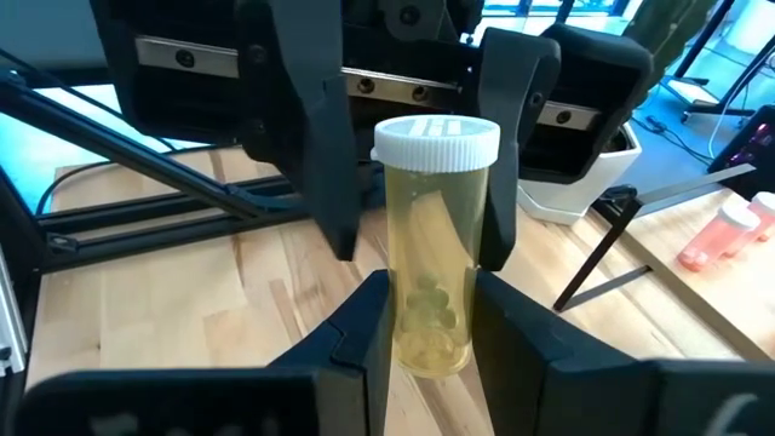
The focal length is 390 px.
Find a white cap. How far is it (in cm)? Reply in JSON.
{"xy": [424, 143], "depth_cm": 8.0}
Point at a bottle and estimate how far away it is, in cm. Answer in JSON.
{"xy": [735, 222], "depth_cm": 30.6}
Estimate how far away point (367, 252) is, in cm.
49.1
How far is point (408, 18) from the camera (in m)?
0.13
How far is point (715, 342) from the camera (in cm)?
47.6
